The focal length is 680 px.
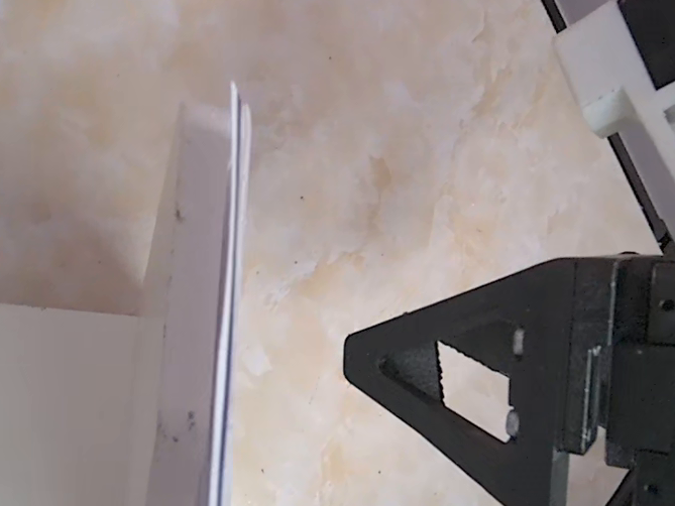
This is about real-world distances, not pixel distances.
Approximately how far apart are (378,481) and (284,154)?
178 mm

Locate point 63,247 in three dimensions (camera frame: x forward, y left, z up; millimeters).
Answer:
(297, 127, 2)

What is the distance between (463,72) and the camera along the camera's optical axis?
1.554ft

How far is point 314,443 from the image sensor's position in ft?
1.169

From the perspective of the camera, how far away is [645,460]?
192 millimetres

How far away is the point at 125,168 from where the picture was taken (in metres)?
0.323

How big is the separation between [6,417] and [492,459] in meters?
0.196

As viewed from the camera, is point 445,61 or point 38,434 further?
point 445,61

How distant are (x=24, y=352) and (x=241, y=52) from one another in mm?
191

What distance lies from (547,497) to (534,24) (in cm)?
40.4

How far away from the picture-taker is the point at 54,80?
310 mm

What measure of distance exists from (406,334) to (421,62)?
0.272 m

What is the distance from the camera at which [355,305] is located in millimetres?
389

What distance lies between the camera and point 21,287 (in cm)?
28.3

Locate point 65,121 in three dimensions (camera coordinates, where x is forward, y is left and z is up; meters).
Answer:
(0.310, 0.129, 0.058)

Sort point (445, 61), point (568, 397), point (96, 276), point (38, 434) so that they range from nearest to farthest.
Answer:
point (568, 397) < point (38, 434) < point (96, 276) < point (445, 61)

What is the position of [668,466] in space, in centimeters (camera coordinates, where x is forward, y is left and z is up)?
(18.9, -8.5, -5.4)

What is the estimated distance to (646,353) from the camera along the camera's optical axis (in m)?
0.192

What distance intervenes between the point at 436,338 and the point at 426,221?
8.94 inches

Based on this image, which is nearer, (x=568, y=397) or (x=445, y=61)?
(x=568, y=397)

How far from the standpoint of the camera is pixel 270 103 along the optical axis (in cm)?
38.0

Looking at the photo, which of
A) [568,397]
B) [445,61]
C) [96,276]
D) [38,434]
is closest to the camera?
[568,397]
